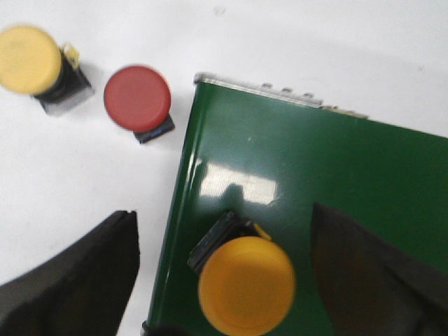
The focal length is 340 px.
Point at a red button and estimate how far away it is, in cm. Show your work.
Position in the image: (137, 97)
Edge pixels: (103, 98), (170, 98)
Apparent size = 170 - 103 = 67 px
True size ~ 3.7 cm
Depth = focal length * true size / apparent size = 340 * 3.7 / 67 = 18.8 cm
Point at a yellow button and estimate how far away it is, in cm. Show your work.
Position in the image: (30, 54)
Edge pixels: (30, 26), (30, 93)
Apparent size = 93 - 26 = 67 px
True size ~ 3.7 cm
Depth = focal length * true size / apparent size = 340 * 3.7 / 67 = 18.8 cm
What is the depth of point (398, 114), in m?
0.295
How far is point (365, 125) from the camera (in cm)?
21.7
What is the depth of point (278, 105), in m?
0.212
